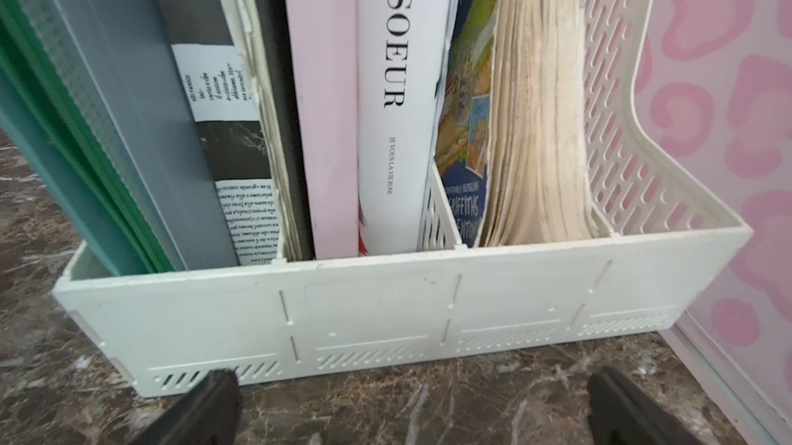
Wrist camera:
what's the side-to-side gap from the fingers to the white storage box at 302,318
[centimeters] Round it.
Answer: 5 cm left to line up with the white storage box at 302,318.
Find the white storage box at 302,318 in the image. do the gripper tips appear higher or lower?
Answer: In the image, the gripper tips appear lower than the white storage box at 302,318.
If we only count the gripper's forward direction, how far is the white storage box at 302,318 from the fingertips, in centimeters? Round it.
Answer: 6 cm.
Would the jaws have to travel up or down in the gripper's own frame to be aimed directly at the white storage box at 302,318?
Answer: To aim directly at the white storage box at 302,318, the end effector must shift, in its own frame, down.
